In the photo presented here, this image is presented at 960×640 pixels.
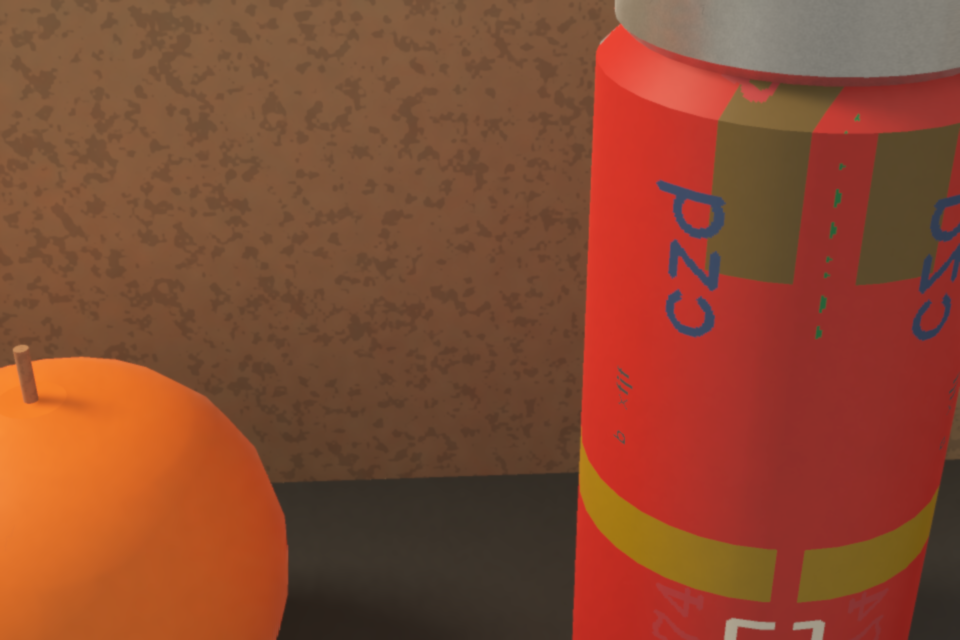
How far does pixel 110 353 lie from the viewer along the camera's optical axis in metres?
0.308

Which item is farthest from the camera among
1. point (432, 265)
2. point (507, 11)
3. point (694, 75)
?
point (432, 265)

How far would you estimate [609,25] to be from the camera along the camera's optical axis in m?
0.276

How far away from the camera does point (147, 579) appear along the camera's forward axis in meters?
0.209

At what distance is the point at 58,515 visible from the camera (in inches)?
8.13

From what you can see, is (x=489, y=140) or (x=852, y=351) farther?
(x=489, y=140)

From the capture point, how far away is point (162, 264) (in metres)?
0.298

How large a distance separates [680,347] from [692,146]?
33mm

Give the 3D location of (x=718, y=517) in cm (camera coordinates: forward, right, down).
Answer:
(21.0, 3.8, 3.2)

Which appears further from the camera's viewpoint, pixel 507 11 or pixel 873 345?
pixel 507 11

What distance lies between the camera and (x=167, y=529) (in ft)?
0.699

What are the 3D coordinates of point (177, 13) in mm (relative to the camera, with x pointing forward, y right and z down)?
(270, -63, -64)

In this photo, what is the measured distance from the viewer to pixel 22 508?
0.206 m

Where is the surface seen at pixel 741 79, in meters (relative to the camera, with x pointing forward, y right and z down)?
(0.180, 0.036, -0.033)

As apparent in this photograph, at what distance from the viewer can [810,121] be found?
176 millimetres

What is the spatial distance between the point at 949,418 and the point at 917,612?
0.088 metres

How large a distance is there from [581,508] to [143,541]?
0.262 ft

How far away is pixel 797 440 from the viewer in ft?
0.655

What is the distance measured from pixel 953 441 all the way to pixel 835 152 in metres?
0.182

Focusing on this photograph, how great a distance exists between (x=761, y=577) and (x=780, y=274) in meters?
0.055

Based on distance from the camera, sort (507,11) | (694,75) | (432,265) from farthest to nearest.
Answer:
(432,265), (507,11), (694,75)

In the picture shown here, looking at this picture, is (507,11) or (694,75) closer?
(694,75)
